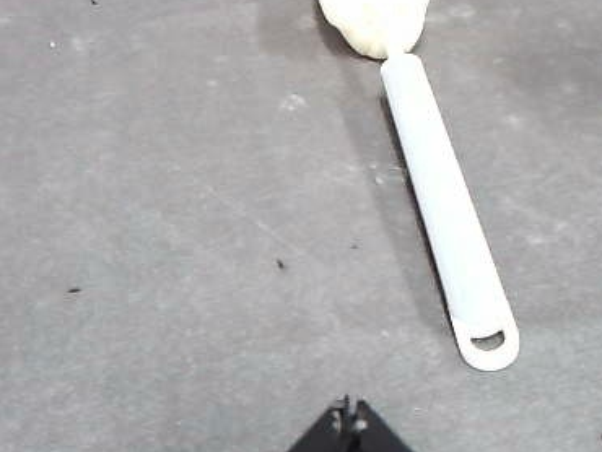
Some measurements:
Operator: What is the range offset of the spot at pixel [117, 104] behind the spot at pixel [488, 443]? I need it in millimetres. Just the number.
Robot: 155
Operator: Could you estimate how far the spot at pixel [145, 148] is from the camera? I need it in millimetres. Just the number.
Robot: 328
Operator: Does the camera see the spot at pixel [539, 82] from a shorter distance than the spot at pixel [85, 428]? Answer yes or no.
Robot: no
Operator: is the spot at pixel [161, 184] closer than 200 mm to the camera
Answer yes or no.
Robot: no
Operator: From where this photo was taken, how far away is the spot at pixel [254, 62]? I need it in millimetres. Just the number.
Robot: 381
